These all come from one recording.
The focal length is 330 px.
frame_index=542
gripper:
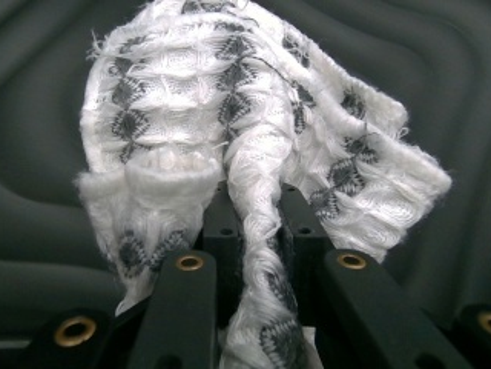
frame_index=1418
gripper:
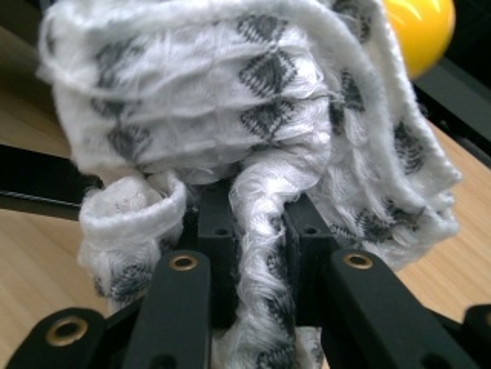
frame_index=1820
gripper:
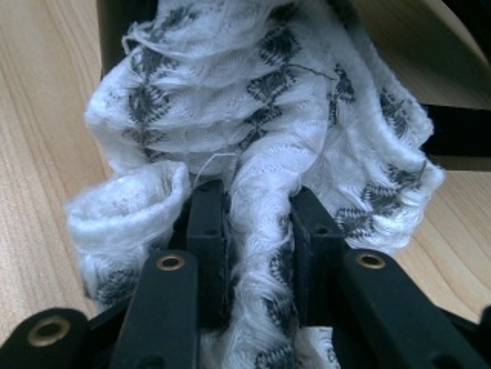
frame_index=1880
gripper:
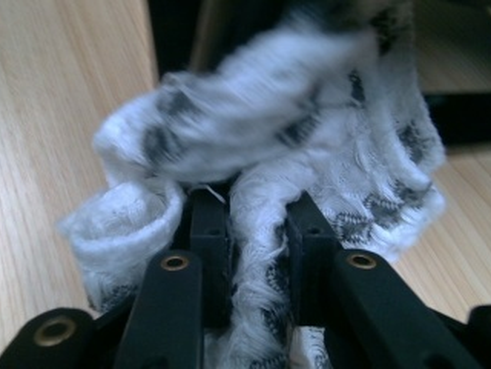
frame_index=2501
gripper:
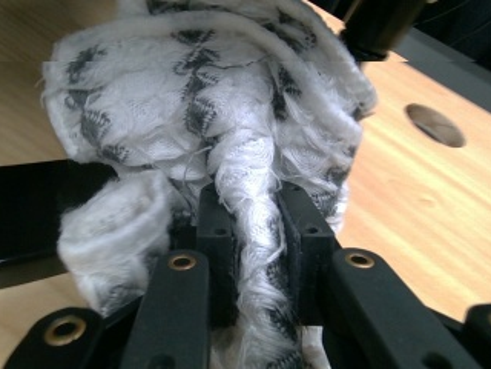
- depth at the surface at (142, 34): 95 mm
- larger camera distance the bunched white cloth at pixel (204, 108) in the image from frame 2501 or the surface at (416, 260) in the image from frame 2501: The surface at (416, 260) in the image from frame 2501
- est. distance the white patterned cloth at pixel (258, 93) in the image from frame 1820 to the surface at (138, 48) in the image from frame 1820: 31 mm
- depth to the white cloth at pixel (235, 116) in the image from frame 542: 107 mm
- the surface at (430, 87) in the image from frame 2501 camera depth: 301 mm
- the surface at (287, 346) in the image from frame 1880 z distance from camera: 74 mm
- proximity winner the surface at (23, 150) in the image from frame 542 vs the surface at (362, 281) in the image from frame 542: The surface at (362, 281) in the image from frame 542
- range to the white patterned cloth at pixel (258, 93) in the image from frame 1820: 86 mm
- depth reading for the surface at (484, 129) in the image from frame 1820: 166 mm
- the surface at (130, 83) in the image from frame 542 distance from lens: 106 mm
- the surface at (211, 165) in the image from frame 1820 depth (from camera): 90 mm
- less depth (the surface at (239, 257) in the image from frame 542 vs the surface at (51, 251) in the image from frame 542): The surface at (239, 257) in the image from frame 542
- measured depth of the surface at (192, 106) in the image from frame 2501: 93 mm
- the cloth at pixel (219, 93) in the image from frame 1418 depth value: 79 mm
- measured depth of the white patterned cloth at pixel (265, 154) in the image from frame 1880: 90 mm
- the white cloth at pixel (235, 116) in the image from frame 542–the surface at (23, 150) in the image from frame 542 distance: 155 mm
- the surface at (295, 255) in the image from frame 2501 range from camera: 78 mm
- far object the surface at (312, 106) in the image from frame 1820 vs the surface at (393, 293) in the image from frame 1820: The surface at (312, 106) in the image from frame 1820
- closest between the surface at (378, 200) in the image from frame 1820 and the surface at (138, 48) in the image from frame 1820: The surface at (138, 48) in the image from frame 1820
